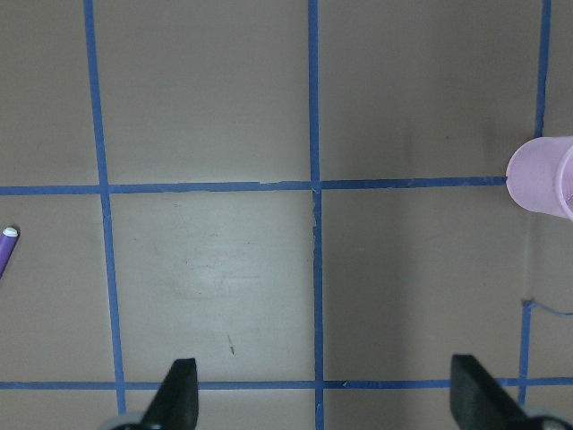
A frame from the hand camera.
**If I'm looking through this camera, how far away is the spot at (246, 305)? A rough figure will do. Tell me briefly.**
19 inches or so.

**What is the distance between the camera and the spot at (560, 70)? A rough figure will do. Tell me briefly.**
17 inches or so.

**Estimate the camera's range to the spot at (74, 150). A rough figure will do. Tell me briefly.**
18 inches.

